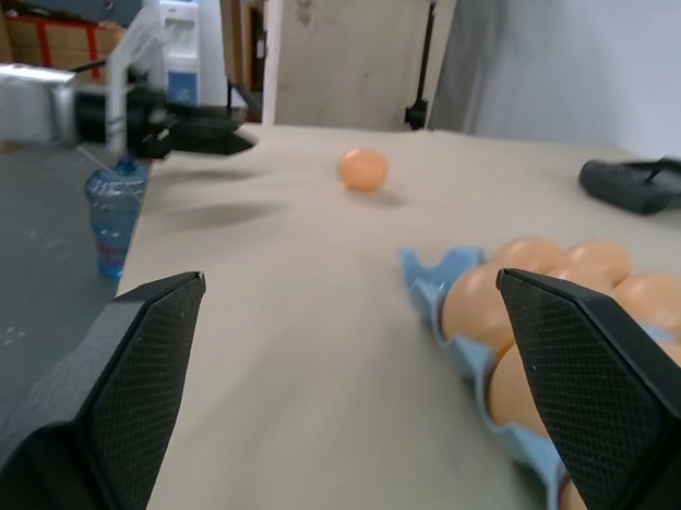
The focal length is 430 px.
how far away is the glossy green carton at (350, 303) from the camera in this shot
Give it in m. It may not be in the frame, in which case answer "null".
null
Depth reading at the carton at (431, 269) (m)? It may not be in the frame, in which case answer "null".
0.266 metres
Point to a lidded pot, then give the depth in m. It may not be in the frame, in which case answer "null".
null
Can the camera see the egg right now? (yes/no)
Yes
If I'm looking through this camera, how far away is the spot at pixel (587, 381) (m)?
0.071 metres
